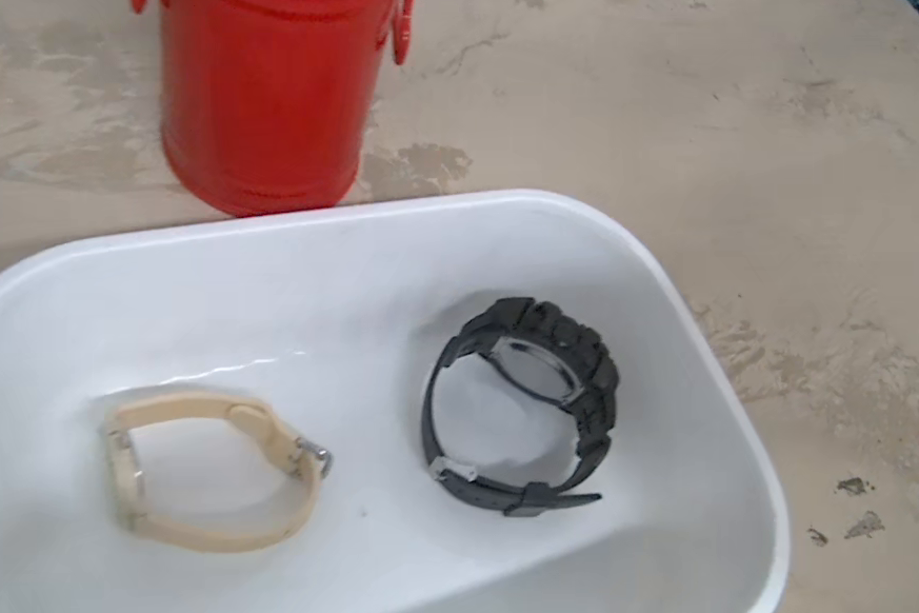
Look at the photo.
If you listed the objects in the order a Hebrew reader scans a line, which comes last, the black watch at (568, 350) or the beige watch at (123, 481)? the beige watch
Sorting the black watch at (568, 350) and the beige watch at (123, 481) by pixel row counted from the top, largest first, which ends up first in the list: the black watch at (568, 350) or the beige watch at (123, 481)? the beige watch
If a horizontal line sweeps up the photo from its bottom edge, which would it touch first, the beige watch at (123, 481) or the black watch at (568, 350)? the beige watch
